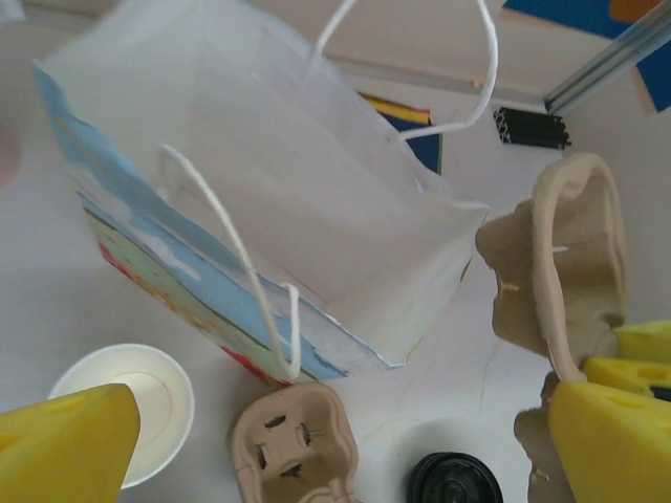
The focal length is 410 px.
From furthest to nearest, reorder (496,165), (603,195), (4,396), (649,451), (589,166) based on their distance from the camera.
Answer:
(496,165), (4,396), (603,195), (589,166), (649,451)

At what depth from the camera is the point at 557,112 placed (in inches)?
32.03

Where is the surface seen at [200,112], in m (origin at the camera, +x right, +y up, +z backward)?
(-0.099, 0.101, -0.301)

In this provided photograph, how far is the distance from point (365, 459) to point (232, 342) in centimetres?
20.0

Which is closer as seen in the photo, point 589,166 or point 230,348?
point 589,166

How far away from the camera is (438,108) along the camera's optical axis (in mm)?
662

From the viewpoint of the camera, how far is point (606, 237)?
0.22m

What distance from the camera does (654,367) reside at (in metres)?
0.17

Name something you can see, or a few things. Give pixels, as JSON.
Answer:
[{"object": "paper bag", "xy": [304, 210]}]

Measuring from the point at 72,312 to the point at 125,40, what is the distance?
0.27 m

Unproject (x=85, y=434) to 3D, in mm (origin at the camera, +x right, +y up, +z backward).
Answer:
(-47, -35, -77)

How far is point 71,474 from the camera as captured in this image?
73 mm

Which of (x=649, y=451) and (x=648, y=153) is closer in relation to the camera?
(x=649, y=451)

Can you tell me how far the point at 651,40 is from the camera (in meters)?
0.66

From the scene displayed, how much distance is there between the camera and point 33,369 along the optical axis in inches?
13.69

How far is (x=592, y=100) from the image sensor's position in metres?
0.77

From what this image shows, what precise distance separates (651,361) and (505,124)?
57.3 cm

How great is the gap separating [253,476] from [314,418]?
0.08 meters
